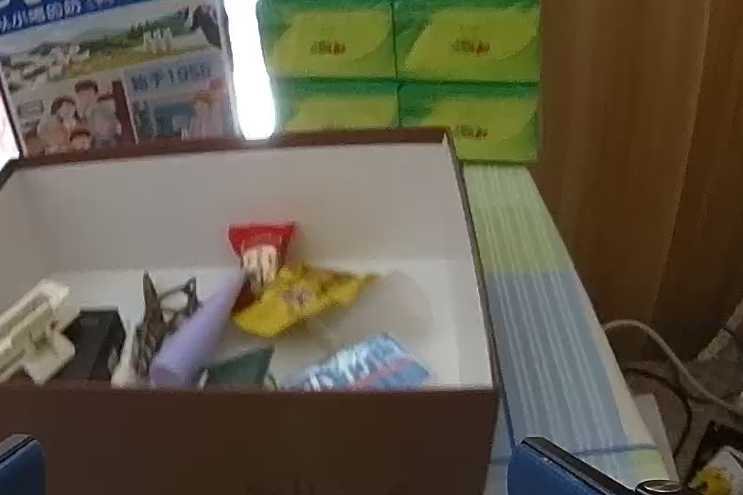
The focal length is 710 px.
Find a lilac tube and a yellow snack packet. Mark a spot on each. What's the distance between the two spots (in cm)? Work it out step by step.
Lilac tube: at (186, 350), depth: about 45.6 cm
Yellow snack packet: at (303, 290), depth: about 49.3 cm
Offset in the image plane: about 8.6 cm
Depth offset = 49.3 - 45.6 = 3.7 cm
Straight-line distance = sqrt(offset in the image plane^2 + depth offset^2) = sqrt(8.6^2 + 3.7^2) = 9.4 cm
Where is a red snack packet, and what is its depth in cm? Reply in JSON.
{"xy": [260, 247], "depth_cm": 52.6}
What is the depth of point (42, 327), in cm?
42.9
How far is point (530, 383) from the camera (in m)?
0.44
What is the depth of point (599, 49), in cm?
69.4
